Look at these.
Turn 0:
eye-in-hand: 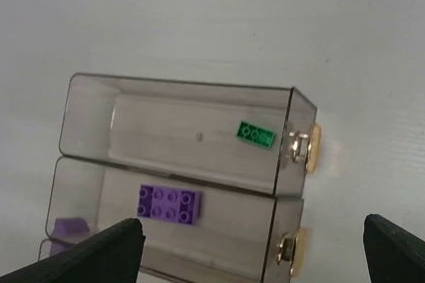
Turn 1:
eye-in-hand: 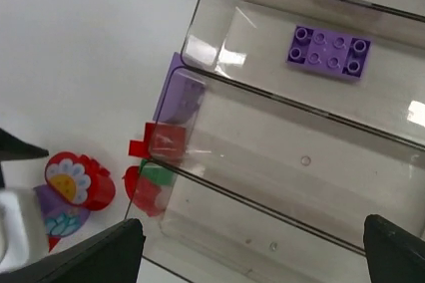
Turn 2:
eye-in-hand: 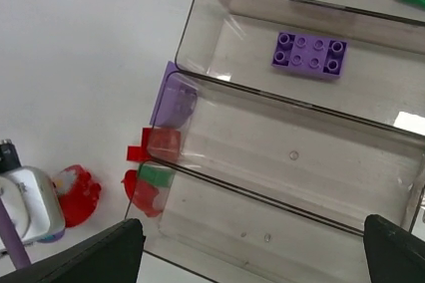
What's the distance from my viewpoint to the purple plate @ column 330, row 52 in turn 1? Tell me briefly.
Around 0.315 metres.

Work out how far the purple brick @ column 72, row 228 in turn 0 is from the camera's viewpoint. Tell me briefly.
Estimated at 0.394 metres.

